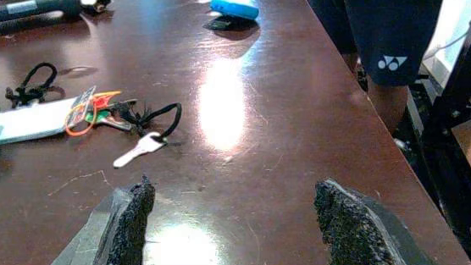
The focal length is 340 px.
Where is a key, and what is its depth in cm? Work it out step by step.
Location: (147, 145)
Edges: (114, 167), (155, 139)
Apparent span = sqrt((155 - 114)^2 + (167 - 139)^2) = 50 px
True span: about 4.3 cm
Distance = focal length * true span / apparent span = 340 * 4.3 / 50 = 29.2 cm
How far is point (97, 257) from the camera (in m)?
0.077
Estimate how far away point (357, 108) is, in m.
0.317
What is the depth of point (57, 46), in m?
0.522
